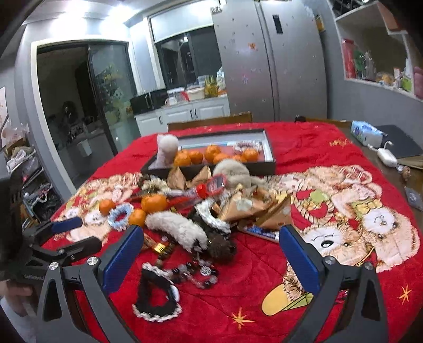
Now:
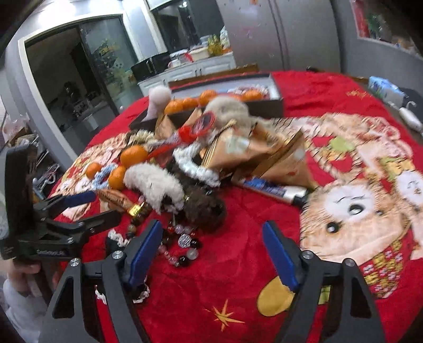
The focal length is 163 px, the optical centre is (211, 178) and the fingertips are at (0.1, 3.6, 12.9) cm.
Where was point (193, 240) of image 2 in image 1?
[213, 270]
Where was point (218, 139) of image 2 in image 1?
[230, 199]
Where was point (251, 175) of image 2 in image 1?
[251, 224]
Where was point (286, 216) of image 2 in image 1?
[277, 251]
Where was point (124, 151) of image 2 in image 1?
[147, 198]
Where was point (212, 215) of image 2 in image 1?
[231, 253]
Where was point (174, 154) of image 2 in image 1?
[197, 208]
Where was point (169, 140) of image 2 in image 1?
[187, 193]
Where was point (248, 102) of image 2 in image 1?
[248, 163]
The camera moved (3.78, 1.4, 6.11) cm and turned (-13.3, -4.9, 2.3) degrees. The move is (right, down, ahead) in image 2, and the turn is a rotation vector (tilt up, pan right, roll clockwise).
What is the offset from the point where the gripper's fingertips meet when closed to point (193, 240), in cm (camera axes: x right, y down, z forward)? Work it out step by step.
In image 1: (213, 270)
Lens distortion: large, but it mostly cancels out here
With the camera's turn undone = (213, 270) rotated by (13.3, 4.9, -2.3) degrees = (229, 225)
Parallax in x = 229 - 193 = 36 px
Pixels from centre = 229 - 211 = 18 px
Depth = (focal length × move right - pixels from centre × move ahead) / parallax = (163 × 3.78 - 18 × 6.11) / 36 = (616.14 - 109.98) / 36 = 506.16 / 36 = 14.1 cm
Right of the camera ≈ -1.6 cm
Down from the camera ≈ 5.7 cm
Offset = (right, down, depth) - fingertips = (-1.6, 5.7, 14.1) - (0.1, 3.6, 12.9) = (-1.7, 2.1, 1.2) cm
Between the fingers? no
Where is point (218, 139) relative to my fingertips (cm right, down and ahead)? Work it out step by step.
In image 1: (230, 199)
Lens distortion: small
With the camera's turn undone = (230, 199) rotated by (13.3, 4.9, -2.3) degrees = (244, 160)
Parallax in x = 244 - 218 = 26 px
Pixels from centre = 244 - 211 = 33 px
Depth = (focal length × move right - pixels from centre × move ahead) / parallax = (163 × 3.78 - 33 × 6.11) / 26 = (616.14 - 201.63) / 26 = 414.51 / 26 = 15.9 cm
Right of the camera = (x - centre x) × depth / focal length = (218 - 211) × 15.9 / 163 = 0.7 cm
Down from the camera = (y - centre y) × depth / focal length = (139 - 178) × 15.9 / 163 = -3.8 cm
Offset = (right, down, depth) - fingertips = (0.7, -3.8, 15.9) - (0.1, 3.6, 12.9) = (0.6, -7.4, 3.0) cm
Between the fingers? no
